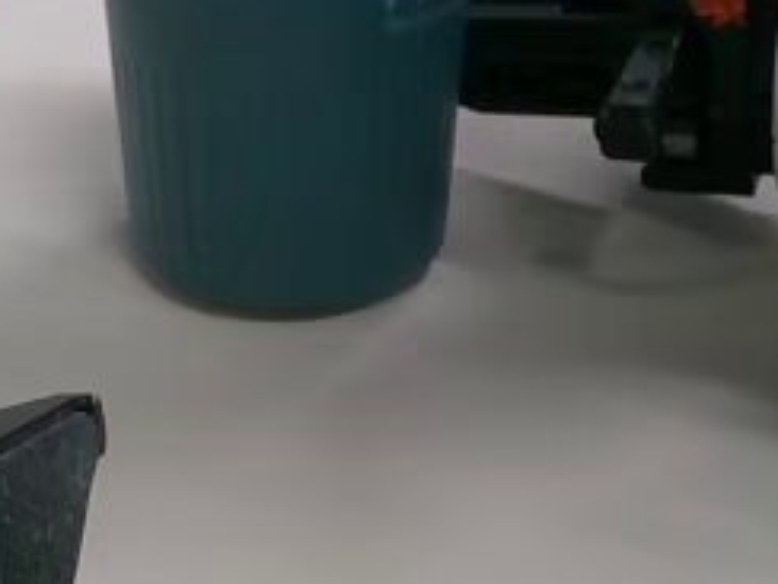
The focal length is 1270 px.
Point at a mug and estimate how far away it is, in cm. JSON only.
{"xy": [288, 27], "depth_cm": 24.0}
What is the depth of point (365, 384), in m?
0.262
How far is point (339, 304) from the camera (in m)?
0.280
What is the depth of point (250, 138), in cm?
25.4
